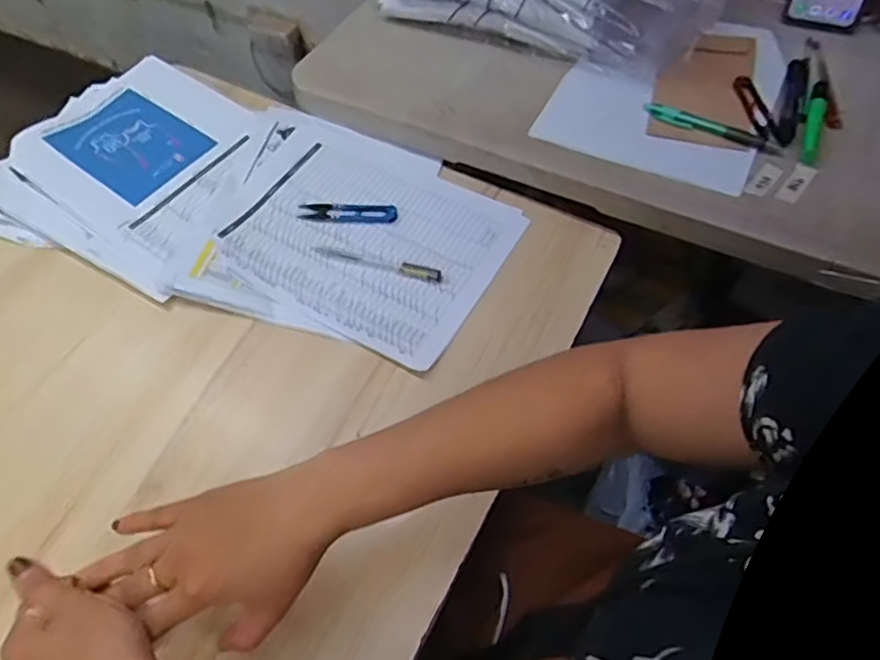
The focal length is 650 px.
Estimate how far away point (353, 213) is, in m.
0.682
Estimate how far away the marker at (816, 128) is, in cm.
66.5
